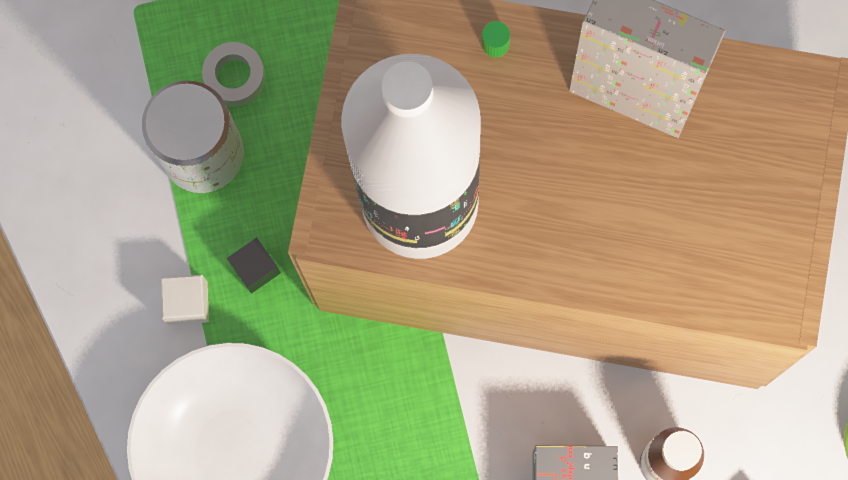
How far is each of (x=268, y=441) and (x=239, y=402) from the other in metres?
0.042

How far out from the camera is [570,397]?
5.297 ft

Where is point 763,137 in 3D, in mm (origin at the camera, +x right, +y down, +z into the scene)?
(257, -78, 1407)

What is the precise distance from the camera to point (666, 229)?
139.5 cm

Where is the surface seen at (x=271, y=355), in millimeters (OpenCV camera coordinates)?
(-130, 98, 1581)

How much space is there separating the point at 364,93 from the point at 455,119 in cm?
5.9

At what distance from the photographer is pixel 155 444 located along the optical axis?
62.78 inches

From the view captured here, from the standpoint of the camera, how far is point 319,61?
1.678m

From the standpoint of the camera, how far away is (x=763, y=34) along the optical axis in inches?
65.97

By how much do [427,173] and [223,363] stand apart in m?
0.499

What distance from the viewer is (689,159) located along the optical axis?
1405 millimetres

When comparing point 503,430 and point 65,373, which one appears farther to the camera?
point 65,373

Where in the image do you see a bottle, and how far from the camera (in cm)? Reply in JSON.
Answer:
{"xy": [414, 153], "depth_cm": 114.2}

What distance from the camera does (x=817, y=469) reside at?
1597mm

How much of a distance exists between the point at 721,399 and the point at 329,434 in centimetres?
34.1

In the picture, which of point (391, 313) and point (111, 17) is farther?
point (111, 17)

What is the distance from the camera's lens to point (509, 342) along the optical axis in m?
1.609

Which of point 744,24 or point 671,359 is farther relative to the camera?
point 744,24
